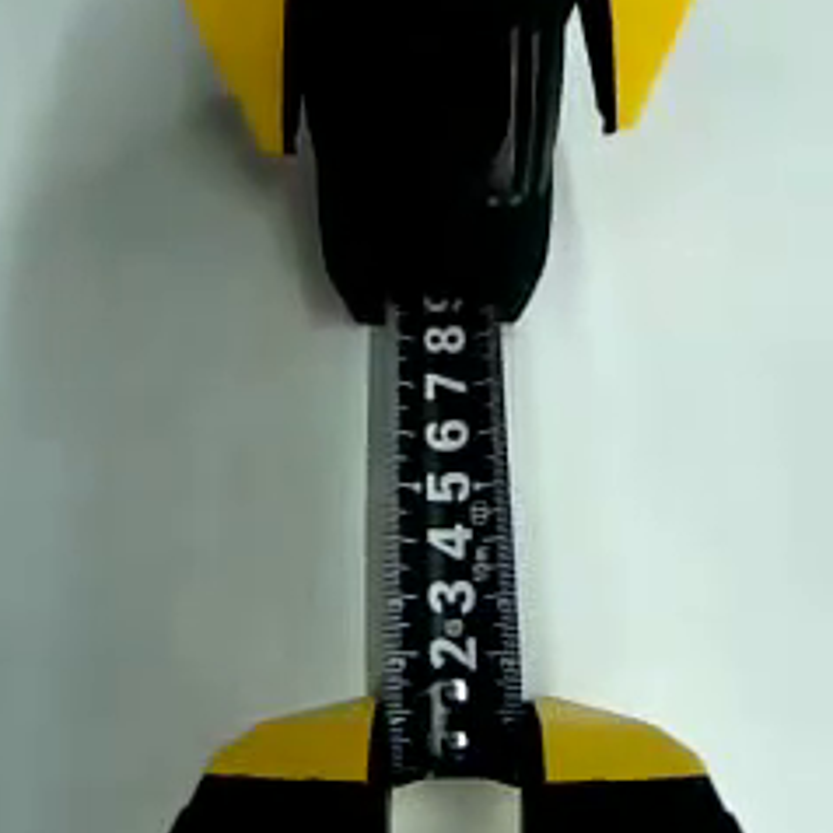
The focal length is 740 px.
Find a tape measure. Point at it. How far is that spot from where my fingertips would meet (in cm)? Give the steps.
Where the fingertips would meet: at (485, 696), depth ≈ 12.5 cm
Tape measure: at (446, 645), depth ≈ 11.7 cm
Forward = object depth − fingertip depth = 11.7 − 12.5 = -0.8 cm
Right of the fingertips ≈ -0.7 cm
Down from the fingertips ≈ -1.4 cm
Straight-line distance = √(forward² + right² + down²) = √((-0.8)² + (-0.7)² + (-1.4)²) = 1.8 cm
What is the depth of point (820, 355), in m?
0.156
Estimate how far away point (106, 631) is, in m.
0.129
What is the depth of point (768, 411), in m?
0.150
